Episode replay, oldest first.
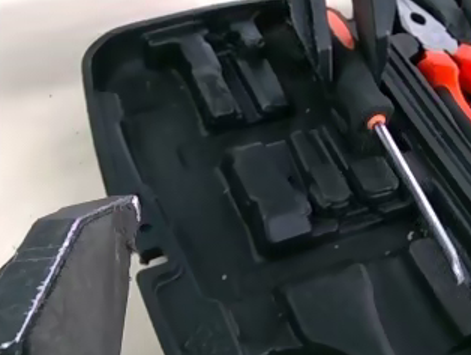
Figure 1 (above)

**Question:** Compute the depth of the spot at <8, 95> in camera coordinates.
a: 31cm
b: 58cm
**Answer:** a

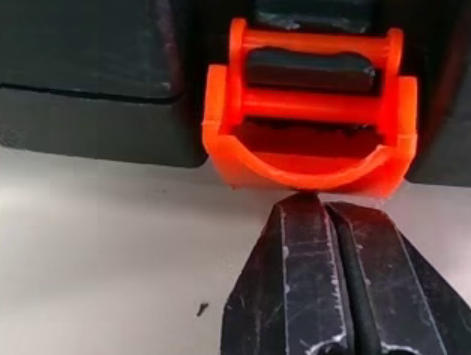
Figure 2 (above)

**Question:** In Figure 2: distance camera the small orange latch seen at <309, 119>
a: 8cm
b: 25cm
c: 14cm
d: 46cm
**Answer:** a

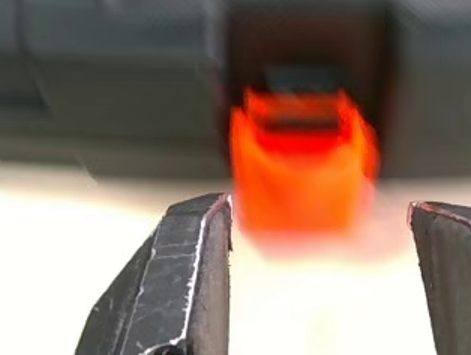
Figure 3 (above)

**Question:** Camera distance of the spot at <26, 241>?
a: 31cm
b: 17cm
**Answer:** b

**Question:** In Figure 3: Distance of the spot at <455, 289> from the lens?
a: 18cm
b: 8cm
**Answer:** b

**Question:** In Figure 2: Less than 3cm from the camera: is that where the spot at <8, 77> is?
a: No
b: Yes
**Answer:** a

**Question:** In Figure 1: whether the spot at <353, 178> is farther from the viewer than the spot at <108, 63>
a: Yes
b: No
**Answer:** b

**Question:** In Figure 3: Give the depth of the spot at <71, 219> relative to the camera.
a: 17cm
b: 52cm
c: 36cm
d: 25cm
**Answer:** a

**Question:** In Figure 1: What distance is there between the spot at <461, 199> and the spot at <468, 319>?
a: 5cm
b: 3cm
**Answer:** a

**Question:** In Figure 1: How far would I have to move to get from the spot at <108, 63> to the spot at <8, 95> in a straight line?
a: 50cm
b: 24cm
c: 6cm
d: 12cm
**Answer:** c

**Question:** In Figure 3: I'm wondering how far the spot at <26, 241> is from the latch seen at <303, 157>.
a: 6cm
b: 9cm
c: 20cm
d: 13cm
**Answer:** b

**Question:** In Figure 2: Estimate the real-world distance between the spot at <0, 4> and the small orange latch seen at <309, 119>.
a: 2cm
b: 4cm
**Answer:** b

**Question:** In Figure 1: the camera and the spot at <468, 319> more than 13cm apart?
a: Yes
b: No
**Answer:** a

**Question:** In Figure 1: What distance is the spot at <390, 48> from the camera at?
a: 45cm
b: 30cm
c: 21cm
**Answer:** b

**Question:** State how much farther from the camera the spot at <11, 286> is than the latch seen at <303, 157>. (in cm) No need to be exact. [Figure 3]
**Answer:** 3cm

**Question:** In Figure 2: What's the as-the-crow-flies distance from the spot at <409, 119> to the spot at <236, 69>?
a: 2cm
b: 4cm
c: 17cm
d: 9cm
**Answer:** a

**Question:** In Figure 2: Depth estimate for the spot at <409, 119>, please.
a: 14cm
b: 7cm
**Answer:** b

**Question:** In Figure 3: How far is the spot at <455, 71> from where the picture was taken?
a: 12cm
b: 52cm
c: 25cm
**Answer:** a

